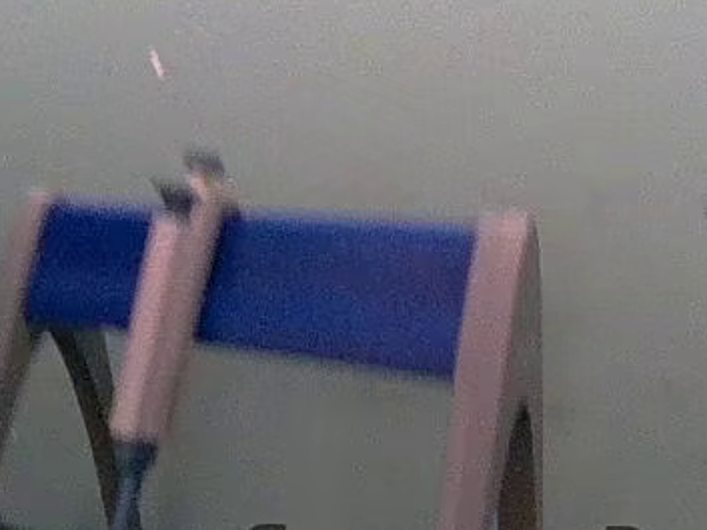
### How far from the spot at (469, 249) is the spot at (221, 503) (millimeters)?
307 mm

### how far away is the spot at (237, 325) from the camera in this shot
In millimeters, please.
378 mm

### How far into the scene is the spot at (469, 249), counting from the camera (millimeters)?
334 mm

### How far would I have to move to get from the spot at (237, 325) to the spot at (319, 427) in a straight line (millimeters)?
152 mm

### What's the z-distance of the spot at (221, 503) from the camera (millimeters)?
545 mm

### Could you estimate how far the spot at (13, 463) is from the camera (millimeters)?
639 mm

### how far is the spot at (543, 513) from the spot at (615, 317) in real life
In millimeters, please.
121 mm

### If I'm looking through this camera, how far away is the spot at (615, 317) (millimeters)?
416 mm

